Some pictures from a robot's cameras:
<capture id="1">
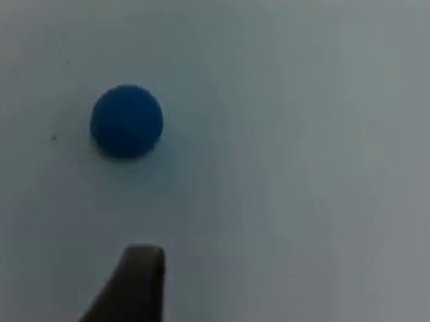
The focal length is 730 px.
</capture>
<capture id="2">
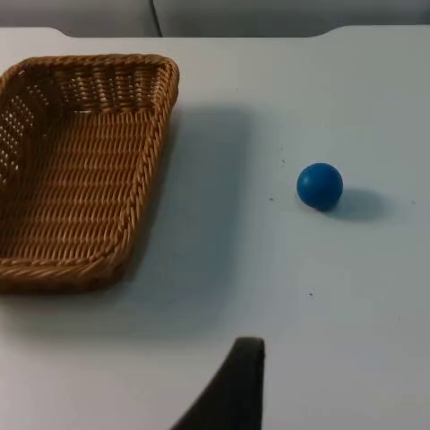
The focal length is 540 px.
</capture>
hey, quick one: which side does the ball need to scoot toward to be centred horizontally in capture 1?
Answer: right
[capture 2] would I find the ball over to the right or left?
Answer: right
